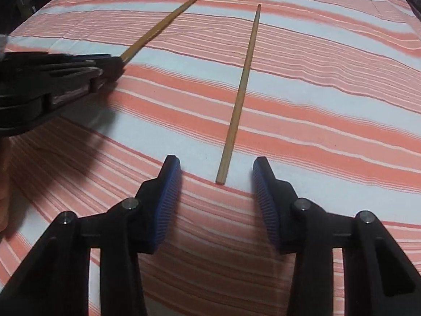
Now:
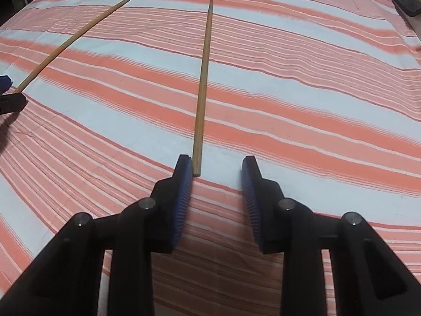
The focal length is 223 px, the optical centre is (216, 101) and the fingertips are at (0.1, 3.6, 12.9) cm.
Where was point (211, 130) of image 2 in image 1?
[258, 142]
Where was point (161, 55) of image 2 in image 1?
[195, 63]
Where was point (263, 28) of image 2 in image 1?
[295, 34]
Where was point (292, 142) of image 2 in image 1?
[336, 151]
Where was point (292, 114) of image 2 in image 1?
[334, 123]
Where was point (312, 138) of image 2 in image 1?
[354, 146]
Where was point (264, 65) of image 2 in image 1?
[301, 72]
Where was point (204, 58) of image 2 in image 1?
[245, 66]
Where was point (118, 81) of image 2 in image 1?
[151, 92]
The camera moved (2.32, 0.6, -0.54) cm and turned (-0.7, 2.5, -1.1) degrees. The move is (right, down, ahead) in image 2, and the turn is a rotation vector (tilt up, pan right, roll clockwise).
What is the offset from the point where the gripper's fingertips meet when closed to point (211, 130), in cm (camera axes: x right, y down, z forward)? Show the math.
Same point in image 1: (258, 142)
Lens distortion: small
Without the rotation = (258, 142) rotated by (0.7, -2.5, 1.1) degrees = (247, 140)
Parallax in x = 247 - 211 = 36 px
Pixels from centre = 247 - 216 = 31 px
Depth = (focal length × move right - pixels from centre × move ahead) / parallax = (223 × 2.32 - 31 × (-0.54)) / 36 = (517.36 - (-16.74)) / 36 = 534.1 / 36 = 14.8 cm
Right of the camera = (x - centre x) × depth / focal length = (211 - 216) × 14.8 / 223 = -0.3 cm
Down from the camera = (y - centre y) × depth / focal length = (130 - 101) × 14.8 / 223 = 1.9 cm
From the fingertips = (right, down, depth) - fingertips = (-0.3, 1.9, 14.8) - (0.1, 3.6, 12.9) = (-0.4, -1.7, 1.9) cm
Would the fingertips close on that exact spot? no
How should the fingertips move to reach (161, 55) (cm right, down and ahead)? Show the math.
Same point in image 1: (195, 63)
Lens distortion: small
Without the rotation = (195, 63) rotated by (0.7, -2.5, 1.1) degrees = (186, 59)
Parallax in x = 186 - 161 = 25 px
Pixels from centre = 186 - 216 = -30 px
Depth = (focal length × move right - pixels from centre × move ahead) / parallax = (223 × 2.32 - (-30) × (-0.54)) / 25 = (517.36 - 16.2) / 25 = 501.16 / 25 = 20.0 cm
Right of the camera ≈ -5.1 cm
Down from the camera ≈ -4.3 cm
From the fingertips = (right, down, depth) - fingertips = (-5.1, -4.3, 20.0) - (0.1, 3.6, 12.9) = (-5.2, -7.9, 7.1) cm
Would the fingertips close on that exact spot? no
